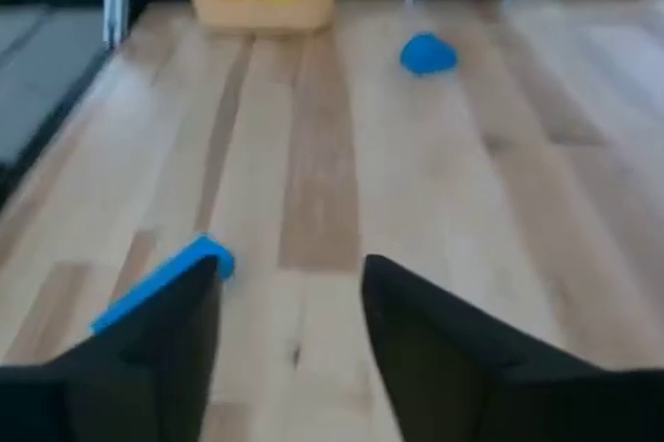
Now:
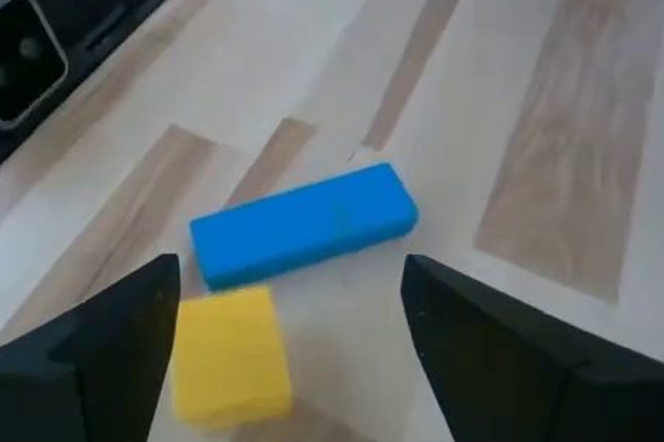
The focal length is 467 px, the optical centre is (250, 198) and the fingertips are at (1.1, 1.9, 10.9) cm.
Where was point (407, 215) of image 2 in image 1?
[228, 262]
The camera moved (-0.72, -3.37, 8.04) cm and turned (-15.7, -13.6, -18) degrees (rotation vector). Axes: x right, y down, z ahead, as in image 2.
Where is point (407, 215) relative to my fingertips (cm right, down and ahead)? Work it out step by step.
Match in image 1: (228, 262)
Lens distortion: small
With the camera's turn undone = (228, 262) rotated by (15.7, 13.6, 18) degrees = (340, 142)
Disparity in y = 142 - 215 = -73 px
Pixels from centre = 142 - 198 = -56 px
Depth = (focal length · move down - pixels from centre · move ahead) / disparity = (467 · (-3.37) - (-56) · 8.04) / (-73) = (-1573.79 - (-450.24)) / (-73) = -1123.55 / (-73) = 15.4 cm
Right of the camera = (x - centre x) · depth / focal length = (407 - 250) · 15.4 / 467 = 5.2 cm
Down from the camera = (y - centre y) · depth / focal length = (215 - 198) · 15.4 / 467 = 0.6 cm
From the fingertips = (right, down, depth) - fingertips = (5.2, 0.6, 15.4) - (1.1, 1.9, 10.9) = (4.1, -1.3, 4.5) cm
Between the fingers? no
